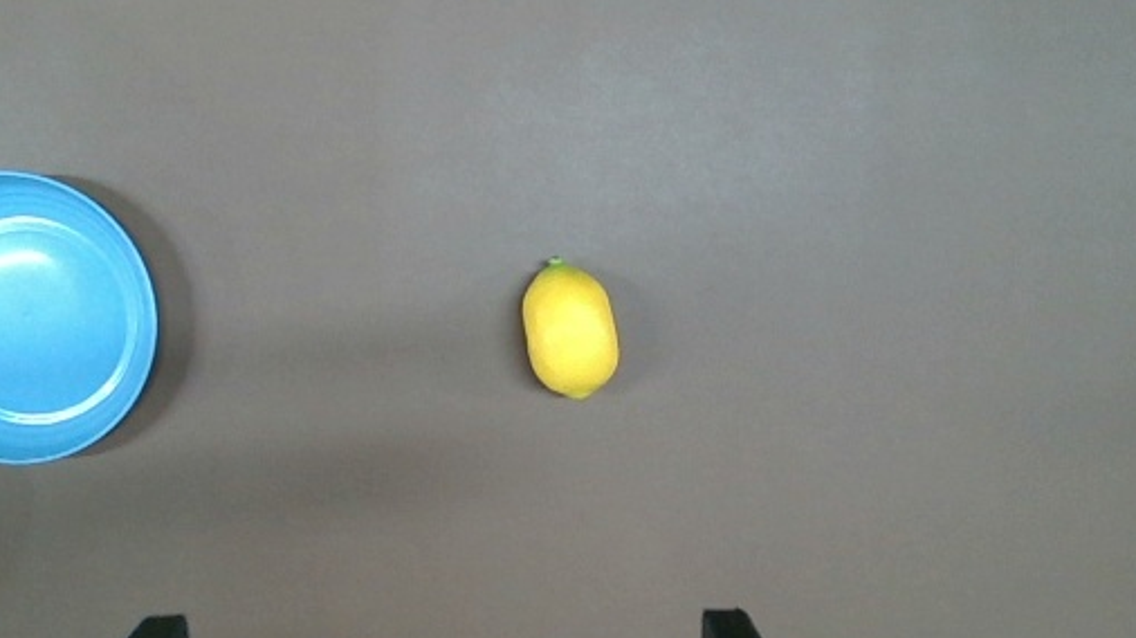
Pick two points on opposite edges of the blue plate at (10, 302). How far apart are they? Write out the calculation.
Actual span ~ 19.6 cm
Opposite edges: (10, 174), (10, 461)
Span in the image = 461 - 174 = 287 px
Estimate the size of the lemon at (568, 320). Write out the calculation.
Actual span ~ 9.1 cm
Opposite edges: (560, 260), (580, 398)
Span in the image = sqrt((580 - 560)**2 + (398 - 260)**2) = 139 px
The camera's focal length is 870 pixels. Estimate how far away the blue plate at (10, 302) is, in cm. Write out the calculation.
Depth = focal length * actual span / span in the image = 870 * 19.6 / 287 = 59.4 cm
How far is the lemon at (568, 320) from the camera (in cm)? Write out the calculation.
Depth = focal length * actual span / span in the image = 870 * 9.1 / 139 = 57.0 cm
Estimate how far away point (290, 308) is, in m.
0.60
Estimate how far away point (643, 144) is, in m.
0.59
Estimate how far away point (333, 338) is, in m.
0.61
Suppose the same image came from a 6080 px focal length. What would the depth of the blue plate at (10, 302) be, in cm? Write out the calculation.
Depth = focal length * actual span / span in the image = 6080 * 19.6 / 287 = 415.2 cm
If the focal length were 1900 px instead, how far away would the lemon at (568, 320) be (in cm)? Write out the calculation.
Depth = focal length * actual span / span in the image = 1900 * 9.1 / 139 = 124.4 cm
